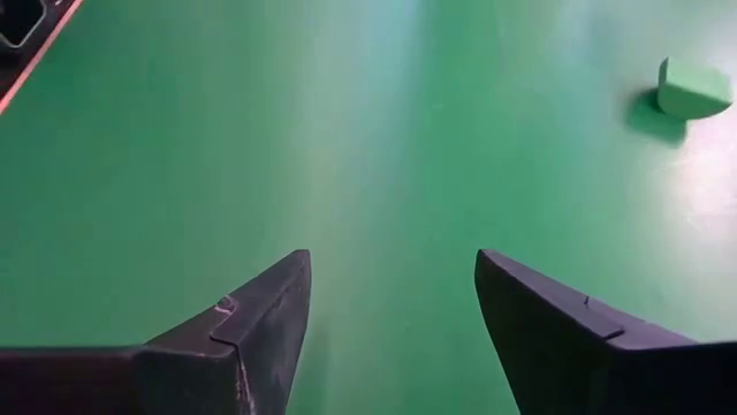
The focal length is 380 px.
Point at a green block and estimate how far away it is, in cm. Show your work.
Position in the image: (693, 88)
Endpoints: (686, 120), (701, 66)
Apparent size = √((701 − 686)² + (120 − 66)²) = 56 px
Real size ≈ 3.5 cm
Depth = focal length × real size / apparent size = 380 × 3.5 / 56 = 23.8 cm
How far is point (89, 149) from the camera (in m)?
0.20
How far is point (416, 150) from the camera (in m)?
0.21
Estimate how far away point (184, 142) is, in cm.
20.2
